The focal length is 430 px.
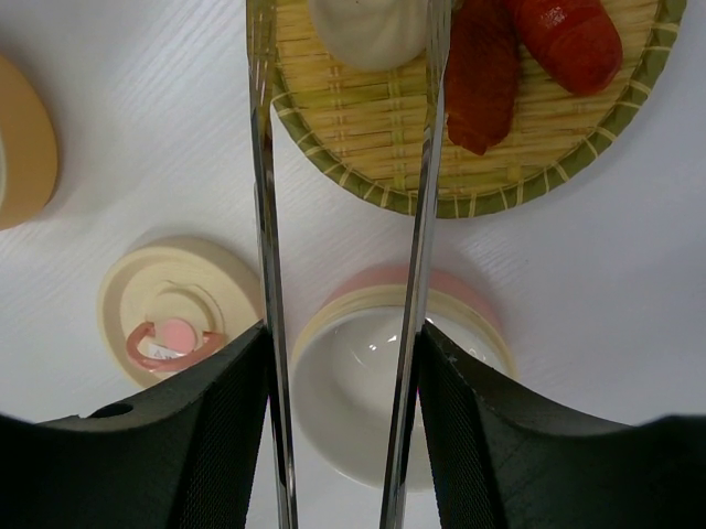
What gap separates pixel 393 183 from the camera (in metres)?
0.215

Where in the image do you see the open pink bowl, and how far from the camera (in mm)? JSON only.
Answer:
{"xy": [353, 386], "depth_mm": 263}

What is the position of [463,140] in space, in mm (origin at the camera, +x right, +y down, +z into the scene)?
(51, -59, 198)

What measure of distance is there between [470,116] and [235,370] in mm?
153

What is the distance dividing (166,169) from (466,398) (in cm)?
23.0

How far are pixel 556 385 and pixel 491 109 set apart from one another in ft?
0.531

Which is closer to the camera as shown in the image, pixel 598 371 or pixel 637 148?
pixel 637 148

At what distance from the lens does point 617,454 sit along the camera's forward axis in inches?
1.65

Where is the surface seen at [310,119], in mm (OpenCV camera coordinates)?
(-21, -73, 212)

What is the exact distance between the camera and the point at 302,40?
20.3 cm

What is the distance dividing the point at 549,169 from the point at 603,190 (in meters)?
0.038

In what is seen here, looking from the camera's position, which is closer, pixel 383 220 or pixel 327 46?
pixel 327 46

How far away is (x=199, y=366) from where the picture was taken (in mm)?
100

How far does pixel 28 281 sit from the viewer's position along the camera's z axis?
30.1 cm

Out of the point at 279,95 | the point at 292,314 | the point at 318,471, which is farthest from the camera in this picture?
the point at 318,471

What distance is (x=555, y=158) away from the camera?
196 mm

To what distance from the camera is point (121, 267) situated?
26.3 centimetres

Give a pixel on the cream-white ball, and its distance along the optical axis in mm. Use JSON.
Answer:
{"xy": [370, 28], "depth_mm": 175}

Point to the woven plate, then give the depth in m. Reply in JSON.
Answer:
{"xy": [365, 121], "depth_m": 0.212}

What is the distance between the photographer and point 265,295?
26.1 centimetres
